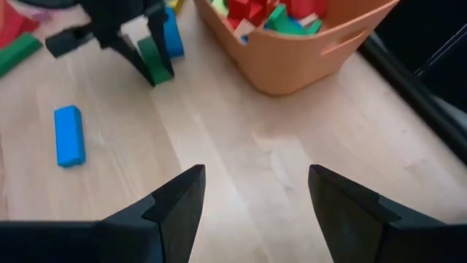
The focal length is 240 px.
1. From the camera's view, which side of the gripper is the green block located at (x=26, y=44) on, left or right?
left
2. Reading the picture as a north-up map, is the green block located at (x=26, y=44) further north than the blue block located at (x=68, y=124)?
yes
3. If a hook dragged the green block located at (x=26, y=44) horizontally until it lined up with the picture's centre, would it move left or right?
right
